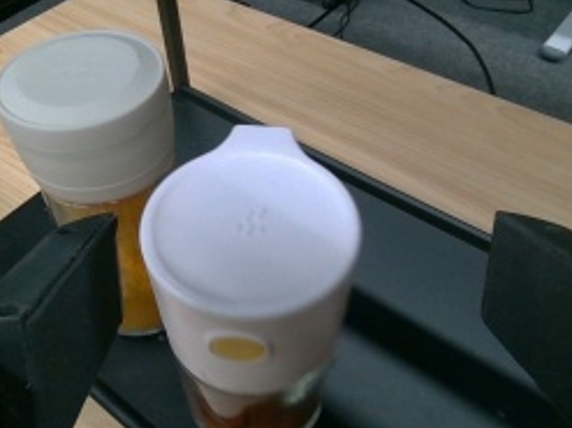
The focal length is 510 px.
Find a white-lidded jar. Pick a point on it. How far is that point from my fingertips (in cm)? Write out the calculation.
Where the fingertips would meet: at (293, 235), depth ≈ 11.2 cm
White-lidded jar: at (248, 234), depth ≈ 13.4 cm
Forward = object depth − fingertip depth = 13.4 − 11.2 = 2.2 cm
Right of the fingertips ≈ -1.0 cm
Down from the fingertips ≈ 0.1 cm
Total distance = √(forward² + right² + down²) = √(2.2² + (-1.0)² + 0.1²) = 2.4 cm
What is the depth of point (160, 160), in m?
0.18
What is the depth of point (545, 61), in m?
1.47
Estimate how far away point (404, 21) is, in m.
1.61
